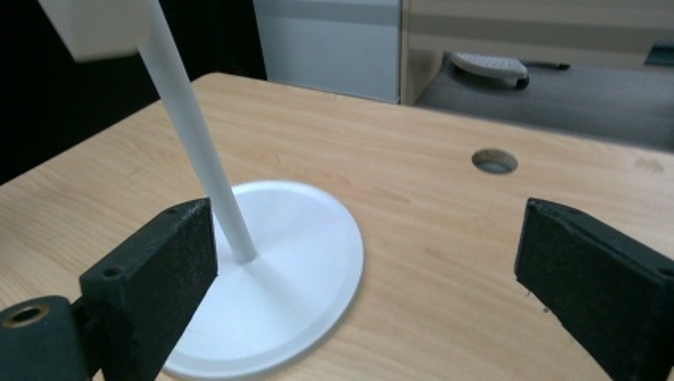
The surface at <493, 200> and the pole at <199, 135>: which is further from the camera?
The surface at <493, 200>.

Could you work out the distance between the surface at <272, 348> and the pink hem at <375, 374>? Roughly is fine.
Not in the image.

